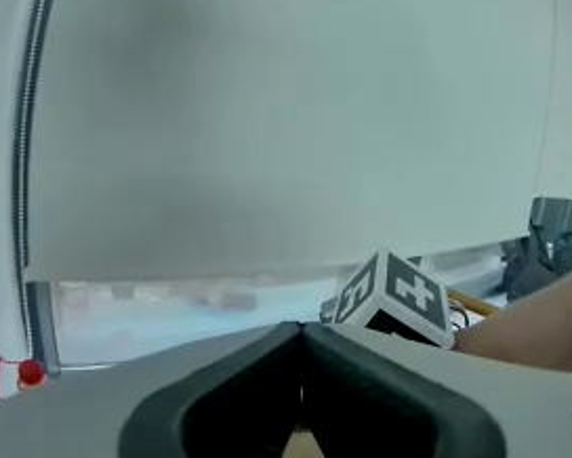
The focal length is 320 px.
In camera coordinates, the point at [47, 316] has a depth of 53 cm.
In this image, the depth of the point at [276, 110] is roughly 51 cm.
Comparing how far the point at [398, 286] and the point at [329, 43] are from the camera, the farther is the point at [329, 43].
